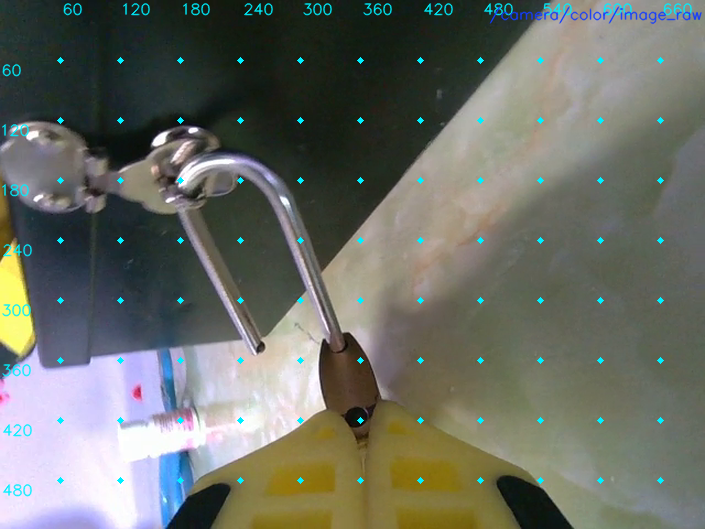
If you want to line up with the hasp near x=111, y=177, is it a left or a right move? Left
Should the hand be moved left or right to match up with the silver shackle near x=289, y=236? Left
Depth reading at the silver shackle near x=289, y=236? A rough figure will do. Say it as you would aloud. Nine centimetres
